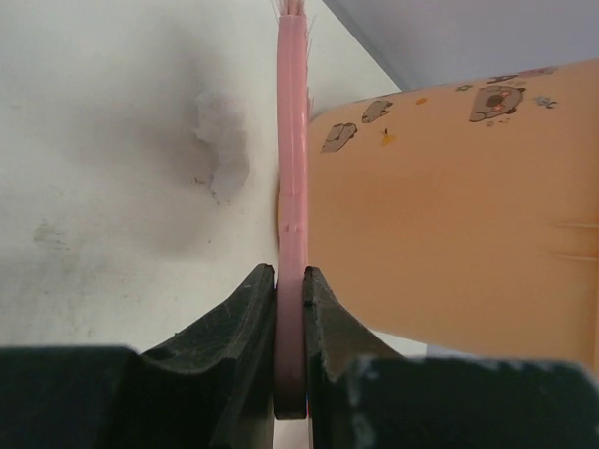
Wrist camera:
point <56, 131> camera distance: 21.4 cm
point <41, 266> to point <176, 31> dist: 16.2 cm
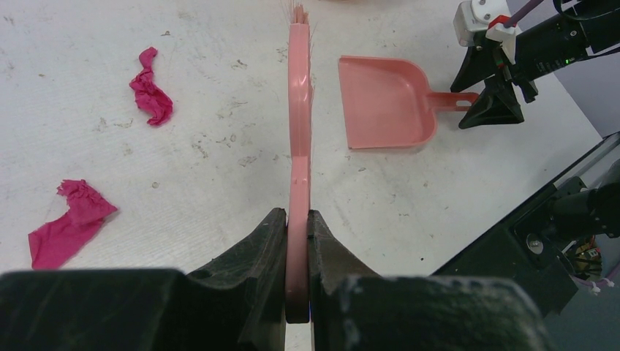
point <530, 258> camera distance: 44.4 cm
point <611, 156> to point <38, 73> dist: 89.5 cm
